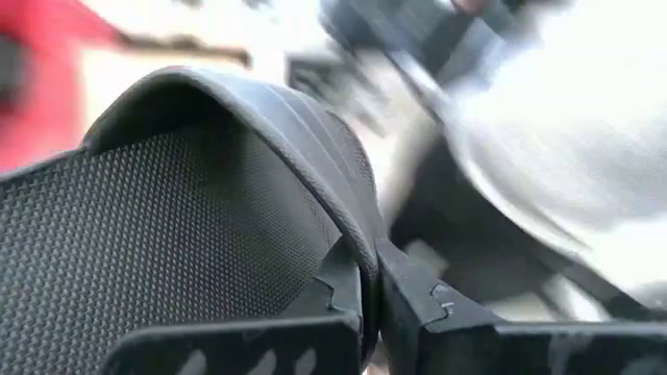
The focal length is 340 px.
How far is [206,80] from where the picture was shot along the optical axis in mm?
91

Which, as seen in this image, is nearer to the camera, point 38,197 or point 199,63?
point 38,197

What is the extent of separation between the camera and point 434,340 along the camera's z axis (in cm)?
5.5

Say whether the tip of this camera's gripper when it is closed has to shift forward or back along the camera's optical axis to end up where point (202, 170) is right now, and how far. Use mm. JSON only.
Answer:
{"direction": "forward", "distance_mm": 25}

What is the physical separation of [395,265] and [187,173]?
3.56 inches

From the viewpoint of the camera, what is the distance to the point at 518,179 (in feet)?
1.82

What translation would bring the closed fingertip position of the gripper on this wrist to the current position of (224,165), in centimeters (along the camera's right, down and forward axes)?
(-5.6, -3.0, 3.0)

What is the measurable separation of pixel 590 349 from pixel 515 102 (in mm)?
594

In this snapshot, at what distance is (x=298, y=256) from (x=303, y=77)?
2.579 ft

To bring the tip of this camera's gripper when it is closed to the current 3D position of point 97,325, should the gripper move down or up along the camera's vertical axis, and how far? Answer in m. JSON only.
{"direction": "down", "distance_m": 0.022}

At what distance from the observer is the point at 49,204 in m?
0.10

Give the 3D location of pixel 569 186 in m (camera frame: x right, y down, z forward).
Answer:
(0.363, -0.006, 0.521)

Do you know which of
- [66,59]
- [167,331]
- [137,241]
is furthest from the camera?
[66,59]

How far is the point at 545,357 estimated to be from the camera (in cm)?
3.6

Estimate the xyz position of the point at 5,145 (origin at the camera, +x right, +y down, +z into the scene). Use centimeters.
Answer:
(-43.0, -5.9, 43.5)

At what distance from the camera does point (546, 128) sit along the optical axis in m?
0.52

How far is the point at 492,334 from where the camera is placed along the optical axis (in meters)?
0.04

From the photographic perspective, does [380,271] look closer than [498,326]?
No

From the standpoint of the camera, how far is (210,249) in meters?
0.13

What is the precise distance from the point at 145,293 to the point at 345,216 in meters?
0.07

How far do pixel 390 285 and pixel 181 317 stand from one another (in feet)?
0.25

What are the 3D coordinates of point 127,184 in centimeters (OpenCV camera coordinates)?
(-7.3, -0.2, 11.8)

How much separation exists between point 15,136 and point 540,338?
616 millimetres

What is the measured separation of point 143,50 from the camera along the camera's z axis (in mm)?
640

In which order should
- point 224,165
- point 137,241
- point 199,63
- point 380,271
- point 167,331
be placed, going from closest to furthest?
point 167,331 → point 380,271 → point 137,241 → point 224,165 → point 199,63

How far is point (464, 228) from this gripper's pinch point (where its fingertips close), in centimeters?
64.6

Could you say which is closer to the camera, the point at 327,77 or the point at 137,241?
the point at 137,241
